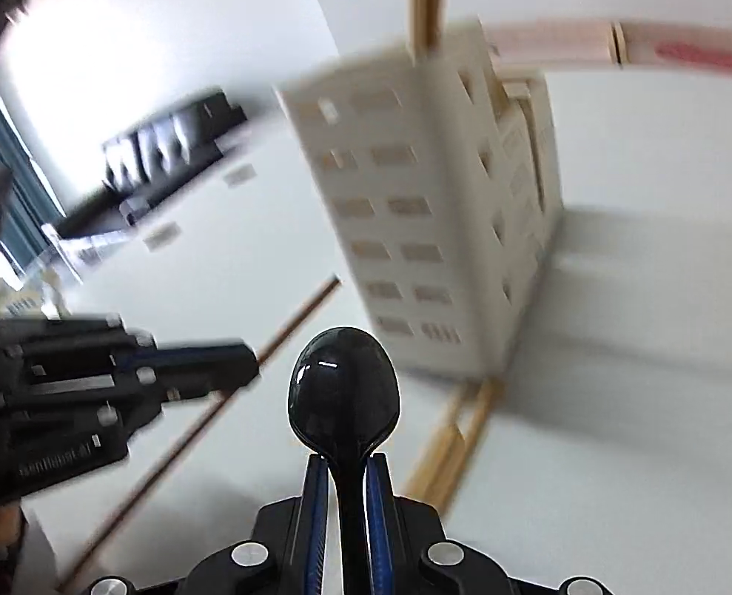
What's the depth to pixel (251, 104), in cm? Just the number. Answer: 248.7
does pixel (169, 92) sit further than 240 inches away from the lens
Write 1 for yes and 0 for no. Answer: 0
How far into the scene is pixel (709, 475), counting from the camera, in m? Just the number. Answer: 0.162
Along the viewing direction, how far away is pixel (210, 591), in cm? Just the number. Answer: 6.3
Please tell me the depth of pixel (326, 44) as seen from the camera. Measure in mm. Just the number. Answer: 2043
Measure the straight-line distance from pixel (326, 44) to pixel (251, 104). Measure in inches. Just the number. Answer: 26.0
